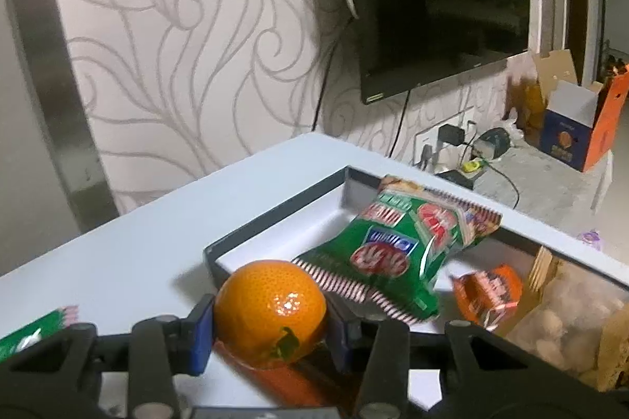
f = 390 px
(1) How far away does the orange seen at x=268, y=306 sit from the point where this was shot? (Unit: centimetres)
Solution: 12.3 centimetres.
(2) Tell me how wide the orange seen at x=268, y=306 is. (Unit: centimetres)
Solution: 3.8 centimetres.
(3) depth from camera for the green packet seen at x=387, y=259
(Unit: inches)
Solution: 9.2 inches.
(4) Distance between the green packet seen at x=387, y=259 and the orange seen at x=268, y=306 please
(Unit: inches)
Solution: 5.3 inches.
